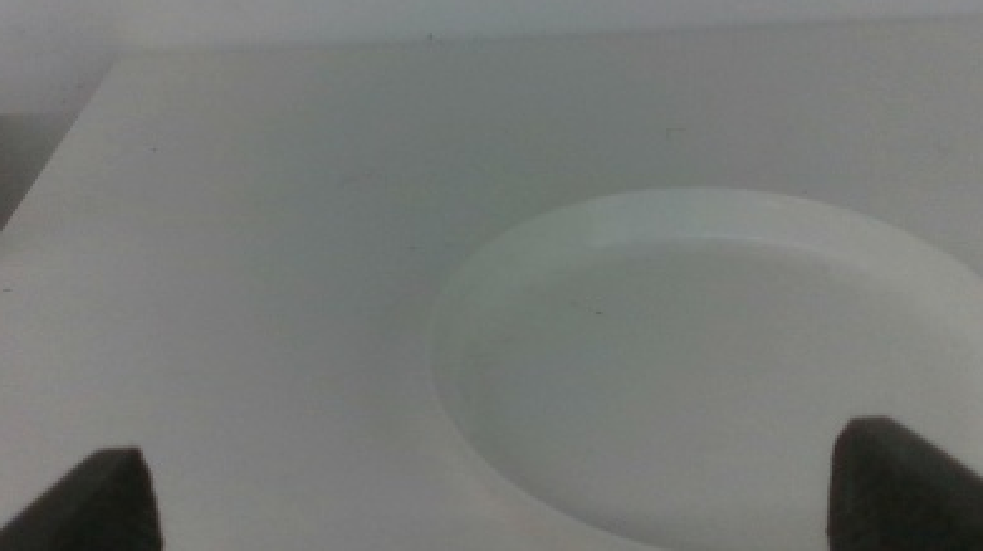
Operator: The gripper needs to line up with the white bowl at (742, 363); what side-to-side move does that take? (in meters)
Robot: right: 0.089
